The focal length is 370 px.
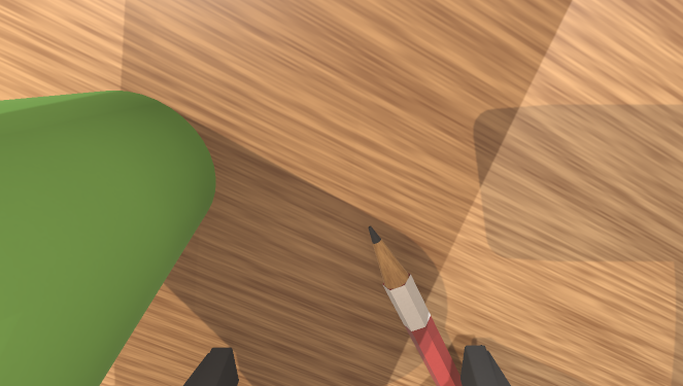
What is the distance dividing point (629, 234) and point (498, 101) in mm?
64

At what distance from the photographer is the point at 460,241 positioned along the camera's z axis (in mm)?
117

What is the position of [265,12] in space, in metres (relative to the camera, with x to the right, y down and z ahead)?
(-0.019, -0.045, 0.094)

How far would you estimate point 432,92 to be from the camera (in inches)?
3.87

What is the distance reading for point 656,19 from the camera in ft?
0.283

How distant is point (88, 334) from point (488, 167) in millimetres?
98

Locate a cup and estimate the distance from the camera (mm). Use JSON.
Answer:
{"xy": [52, 249], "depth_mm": 53}

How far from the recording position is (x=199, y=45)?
99mm

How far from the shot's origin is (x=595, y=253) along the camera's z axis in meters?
0.115

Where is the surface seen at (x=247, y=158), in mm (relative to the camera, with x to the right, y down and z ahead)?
(-27, -10, 111)

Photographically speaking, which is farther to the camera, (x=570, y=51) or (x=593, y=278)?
(x=593, y=278)

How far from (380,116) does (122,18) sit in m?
0.070

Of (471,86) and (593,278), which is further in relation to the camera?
(593,278)

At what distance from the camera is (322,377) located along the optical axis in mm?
147

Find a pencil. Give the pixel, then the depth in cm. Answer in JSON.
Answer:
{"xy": [422, 331], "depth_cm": 12.2}

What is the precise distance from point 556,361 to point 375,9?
14.0 centimetres

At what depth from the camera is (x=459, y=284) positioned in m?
0.124

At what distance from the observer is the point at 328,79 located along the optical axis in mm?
99
